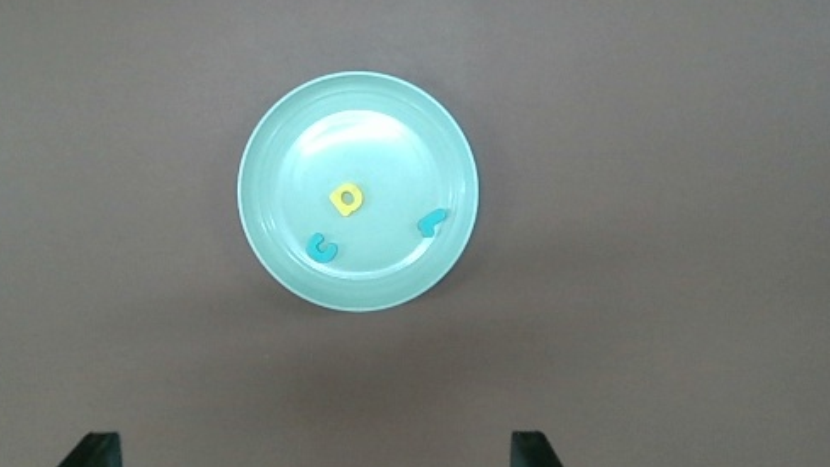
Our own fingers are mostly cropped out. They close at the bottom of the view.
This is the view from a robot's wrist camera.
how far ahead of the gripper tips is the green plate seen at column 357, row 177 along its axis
0.402 m
